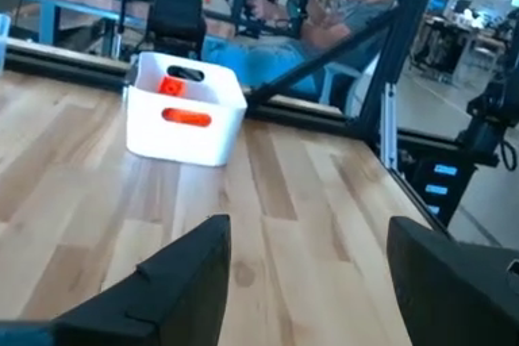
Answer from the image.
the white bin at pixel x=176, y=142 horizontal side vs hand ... left
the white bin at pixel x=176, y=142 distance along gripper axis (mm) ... 404
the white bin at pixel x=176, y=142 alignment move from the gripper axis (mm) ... 133 to the left, then 101 down
